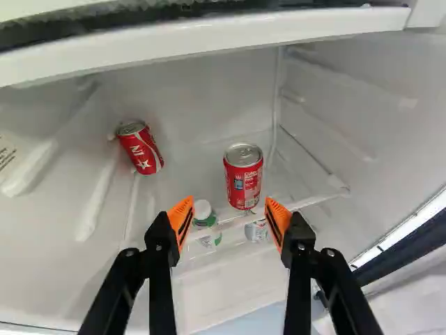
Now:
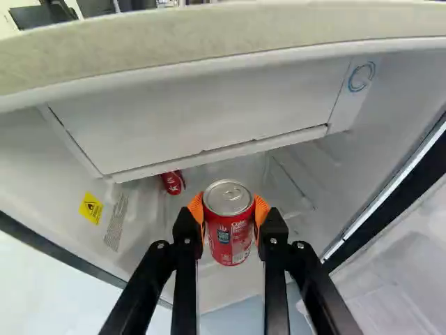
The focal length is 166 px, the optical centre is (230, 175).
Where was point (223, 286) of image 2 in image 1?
[217, 297]
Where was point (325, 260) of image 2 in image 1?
[359, 266]
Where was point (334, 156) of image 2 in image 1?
[401, 90]
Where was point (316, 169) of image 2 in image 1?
[356, 127]
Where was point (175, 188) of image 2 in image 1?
[147, 163]
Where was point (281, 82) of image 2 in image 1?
out of view
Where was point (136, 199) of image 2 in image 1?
[44, 158]
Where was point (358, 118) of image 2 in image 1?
out of view
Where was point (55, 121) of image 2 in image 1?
out of view
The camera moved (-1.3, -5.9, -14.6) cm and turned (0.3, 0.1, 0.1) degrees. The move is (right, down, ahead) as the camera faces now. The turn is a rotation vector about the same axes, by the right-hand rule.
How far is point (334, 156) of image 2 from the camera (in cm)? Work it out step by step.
Same point in image 1: (401, 90)
Lens distortion: too large to triangulate
Depth by eye ≈ 33.2 cm
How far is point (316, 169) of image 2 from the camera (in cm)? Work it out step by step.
Same point in image 1: (356, 127)
Lens distortion: small
With the camera's turn undone = (356, 127) rotated by (-0.3, -0.1, -0.1) degrees = (355, 128)
Disparity in y = 128 - 169 = -41 px
Pixels from centre = 128 - 175 = -47 px
Depth = (focal length × move down - pixels from centre × move ahead) / disparity = (166 × (-5.9) - (-47) × (-14.6)) / (-41) = (-979.4 - 686.2) / (-41) = -1665.6 / (-41) = 40.6 cm
